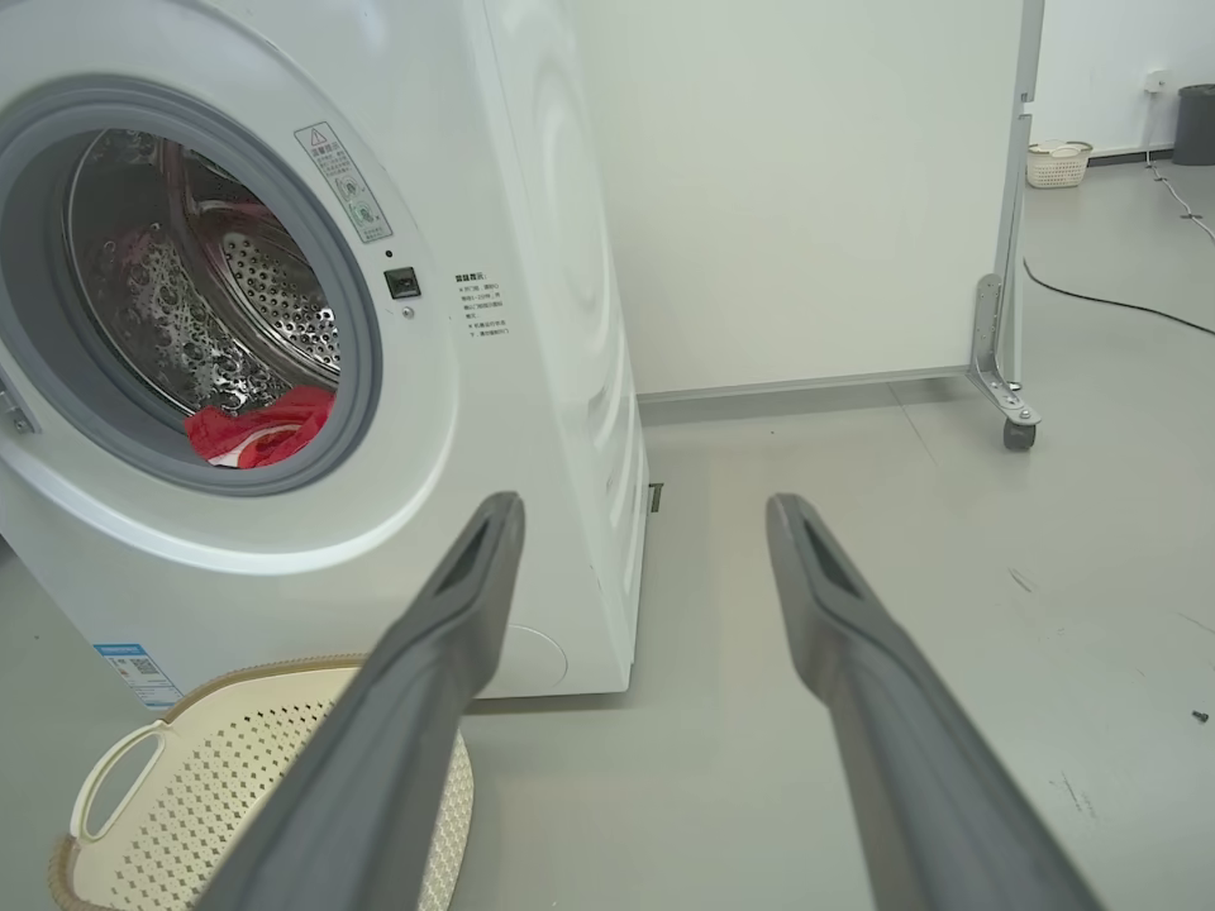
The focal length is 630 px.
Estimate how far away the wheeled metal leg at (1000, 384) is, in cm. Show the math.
Physical size ~ 25.4 cm
Edges: (976, 297), (1019, 449)
Apparent size = sqrt((1019 - 976)**2 + (449 - 297)**2) = 158 px
Depth = focal length * physical size / apparent size = 630 * 25.4 / 158 = 101.3 cm
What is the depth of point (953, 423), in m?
1.065
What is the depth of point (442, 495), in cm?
52.9
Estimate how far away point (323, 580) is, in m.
0.592
